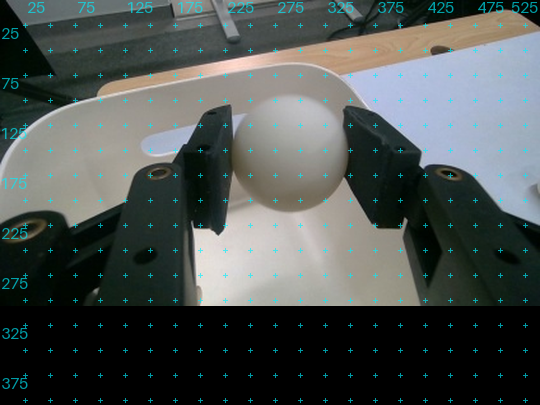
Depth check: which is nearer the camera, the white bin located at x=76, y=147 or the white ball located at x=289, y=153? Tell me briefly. The white ball is nearer the lens.
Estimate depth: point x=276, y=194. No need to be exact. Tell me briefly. It's 4 inches away.
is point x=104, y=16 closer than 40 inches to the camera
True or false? false
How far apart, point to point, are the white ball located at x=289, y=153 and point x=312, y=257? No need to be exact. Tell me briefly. It comes to 7 inches.
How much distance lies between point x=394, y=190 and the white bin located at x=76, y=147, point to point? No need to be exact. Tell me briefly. The distance is about 7 inches.
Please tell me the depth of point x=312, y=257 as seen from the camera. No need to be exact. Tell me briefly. About 10 inches from the camera.
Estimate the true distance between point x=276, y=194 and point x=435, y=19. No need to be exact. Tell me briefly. Approximately 68 inches.
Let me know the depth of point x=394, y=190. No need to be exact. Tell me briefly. Approximately 3 inches.
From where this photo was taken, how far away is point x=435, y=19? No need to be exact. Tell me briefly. Roughly 56 inches.
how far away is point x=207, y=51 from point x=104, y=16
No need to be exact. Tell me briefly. About 25 inches, straight-line.
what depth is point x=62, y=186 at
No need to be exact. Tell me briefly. 6 inches or so.
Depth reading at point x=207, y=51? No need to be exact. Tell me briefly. It's roughly 58 inches from the lens.
